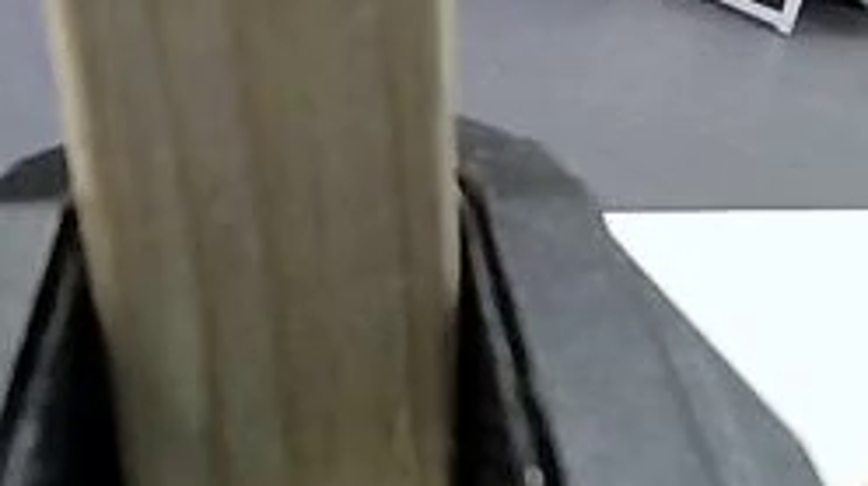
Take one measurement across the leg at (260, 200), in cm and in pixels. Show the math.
Actual span ≈ 2.6 cm
Edges: (75, 205), (456, 195)
Apparent span = √((456 - 75)² + (205 - 195)²) = 381 px
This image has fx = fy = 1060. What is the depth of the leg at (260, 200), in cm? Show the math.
Depth = focal length · actual span / apparent span = 1060 · 2.6 / 381 = 7.2 cm
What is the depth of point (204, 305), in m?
0.071
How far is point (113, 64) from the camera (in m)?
0.068
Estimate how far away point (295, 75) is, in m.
0.069
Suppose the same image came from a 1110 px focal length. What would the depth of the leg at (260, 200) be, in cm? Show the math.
Depth = focal length · actual span / apparent span = 1110 · 2.6 / 381 = 7.6 cm
